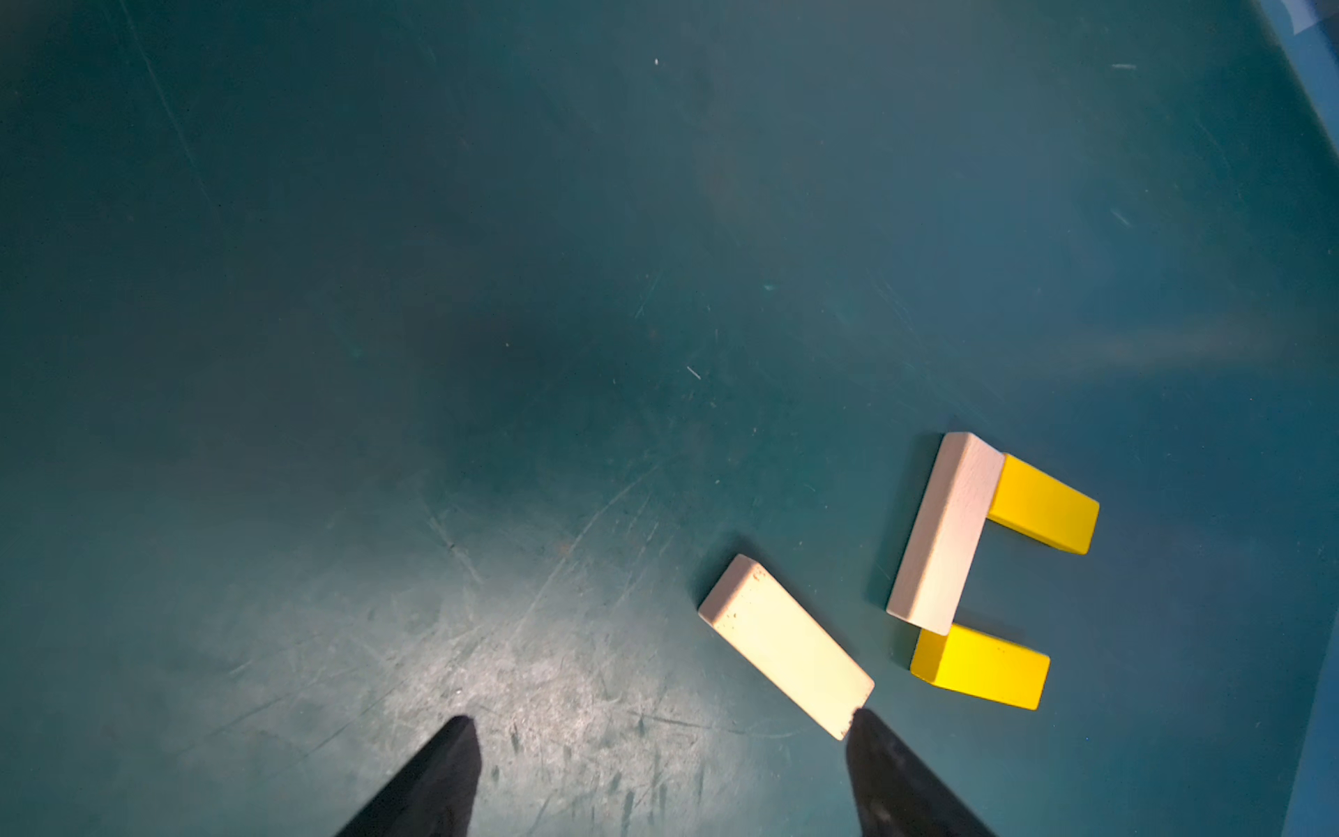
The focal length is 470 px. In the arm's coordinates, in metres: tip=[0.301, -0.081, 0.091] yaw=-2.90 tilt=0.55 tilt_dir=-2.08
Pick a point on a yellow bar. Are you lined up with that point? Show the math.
Yellow bar: pixel (973, 664)
Where the gripper would land: (581, 562)
Offset right in the picture ≈ 0.190 m
Offset up in the picture ≈ -0.070 m
Picture right, in the arm's axes = (cos(yaw), sin(yaw)) = (cos(-2.90), sin(-2.90)) = (-0.971, -0.239)
Picture up, in the arm's axes = (-sin(yaw), cos(yaw)) = (0.239, -0.971)
Move = offset right × picture right + offset up × picture up = 0.190 × (-0.971, -0.239) + (-0.070) × (0.239, -0.971) = (-0.201, 0.023) m
New position = tip + move = (0.301, -0.081) + (-0.201, 0.023) = (0.100, -0.058) m
Length of the move = √((-0.201)² + 0.023²) = 0.202 m
Lined up (within 0.02 m)? 0.202 ≥ 0.02, so no
